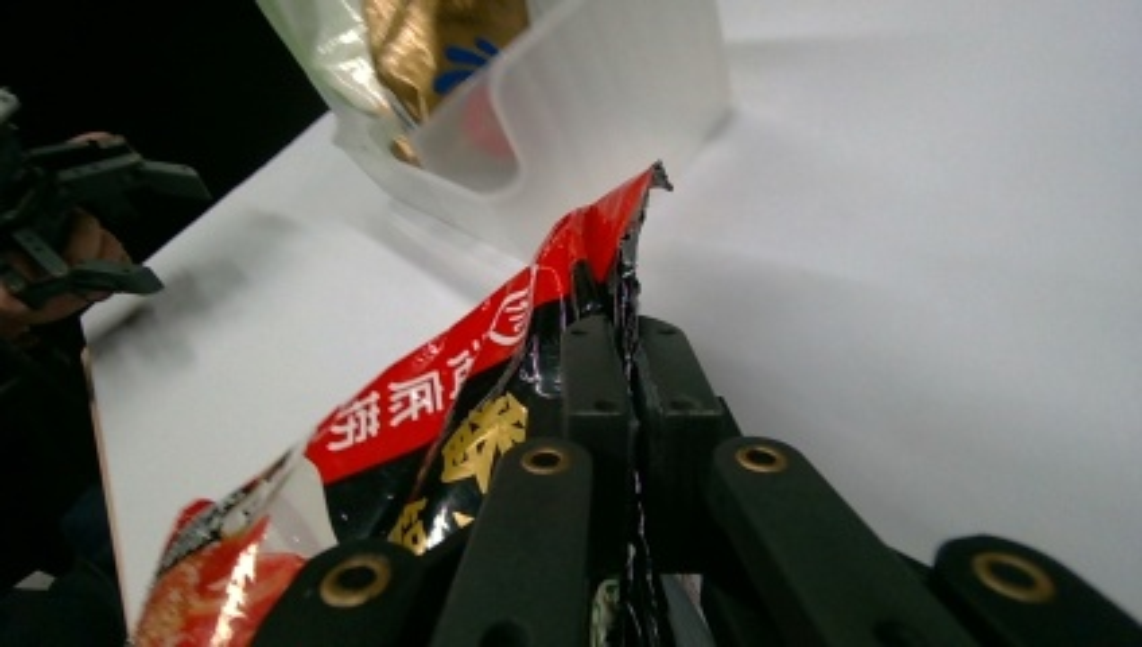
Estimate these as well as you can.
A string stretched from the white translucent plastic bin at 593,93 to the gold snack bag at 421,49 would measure 4.6 inches.
